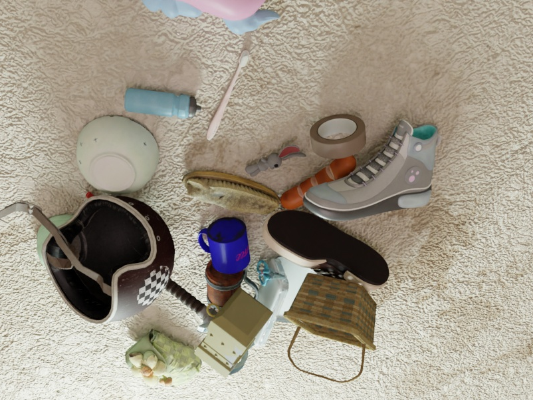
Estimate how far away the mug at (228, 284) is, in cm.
131.3
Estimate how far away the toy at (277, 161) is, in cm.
112.3
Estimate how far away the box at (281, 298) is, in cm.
132.5
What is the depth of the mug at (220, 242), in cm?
123.8
